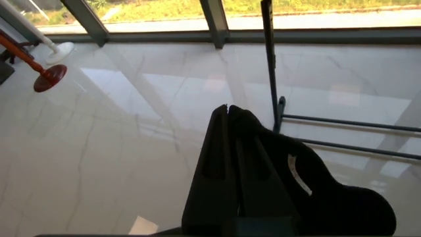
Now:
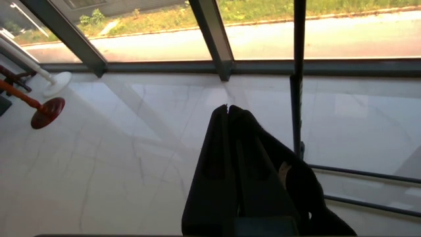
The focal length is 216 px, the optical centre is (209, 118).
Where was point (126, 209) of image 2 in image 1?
[122, 164]
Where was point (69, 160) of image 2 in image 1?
[67, 121]
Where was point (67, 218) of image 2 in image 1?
[62, 172]
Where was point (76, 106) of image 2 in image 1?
[76, 73]
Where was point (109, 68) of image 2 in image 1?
[111, 38]
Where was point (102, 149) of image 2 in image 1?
[100, 111]
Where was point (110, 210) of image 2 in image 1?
[105, 165]
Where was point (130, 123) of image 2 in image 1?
[130, 88]
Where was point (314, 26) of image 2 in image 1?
out of view
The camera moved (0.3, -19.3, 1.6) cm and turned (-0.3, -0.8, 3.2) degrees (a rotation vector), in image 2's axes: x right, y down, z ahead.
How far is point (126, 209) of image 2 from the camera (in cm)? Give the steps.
Same point in image 1: (122, 164)
Lens distortion: small
Corrected for the turn = (122, 164) rotated by (0.3, 0.8, -3.2) degrees = (128, 167)
Shift in y = 167 - 209 = -42 px
Pixels from centre = 167 - 118 = 49 px
Depth = (focal length * move down - pixels from centre * move ahead) / shift = (216 * (-19.3) - 49 * 1.6) / (-42) = (-4168.8 - 78.4) / (-42) = -4247.2 / (-42) = 101.1 cm
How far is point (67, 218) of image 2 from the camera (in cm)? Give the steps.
Same point in image 1: (62, 172)
Lens distortion: small
Corrected for the turn = (62, 172) rotated by (0.3, 0.8, -3.2) degrees = (70, 178)
Shift in y = 178 - 218 = -40 px
Pixels from centre = 178 - 118 = 60 px
Depth = (focal length * move down - pixels from centre * move ahead) / shift = (216 * (-19.3) - 60 * 1.6) / (-40) = (-4168.8 - 96) / (-40) = -4264.8 / (-40) = 106.6 cm
